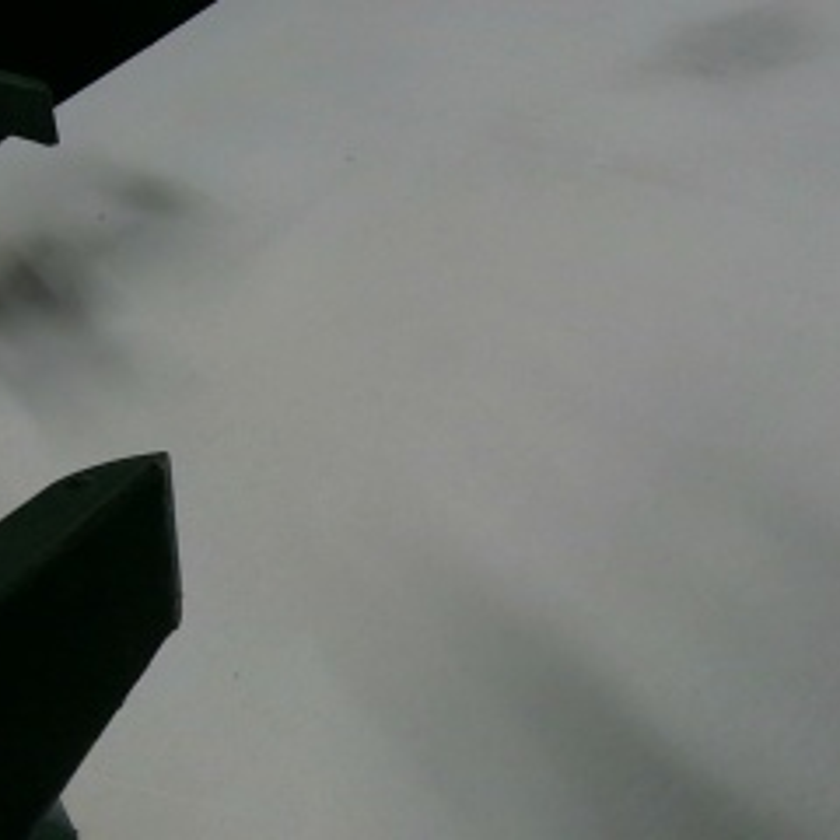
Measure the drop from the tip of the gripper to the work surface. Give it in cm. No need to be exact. 8 centimetres
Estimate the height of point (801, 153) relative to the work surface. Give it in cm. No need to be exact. 0 centimetres
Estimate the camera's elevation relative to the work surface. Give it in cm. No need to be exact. 17 centimetres
